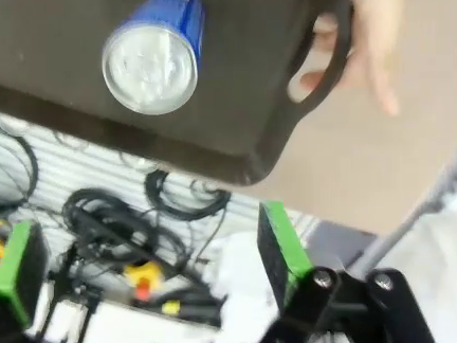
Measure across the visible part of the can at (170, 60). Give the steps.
Actual size: about 5.1 cm
Endpoints: (129, 19), (196, 86)
Size in the image = sqrt((196 - 129)^2 + (86 - 19)^2) = 95 px
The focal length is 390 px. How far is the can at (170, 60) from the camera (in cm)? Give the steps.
Distance from the camera = focal length * actual size / size in the image = 390 * 5.1 / 95 = 20.9 cm
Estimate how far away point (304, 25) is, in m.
0.317
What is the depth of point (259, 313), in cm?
67.8
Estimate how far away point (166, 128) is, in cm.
38.3
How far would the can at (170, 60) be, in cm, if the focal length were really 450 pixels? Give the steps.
Distance from the camera = focal length * actual size / size in the image = 450 * 5.1 / 95 = 24.2 cm
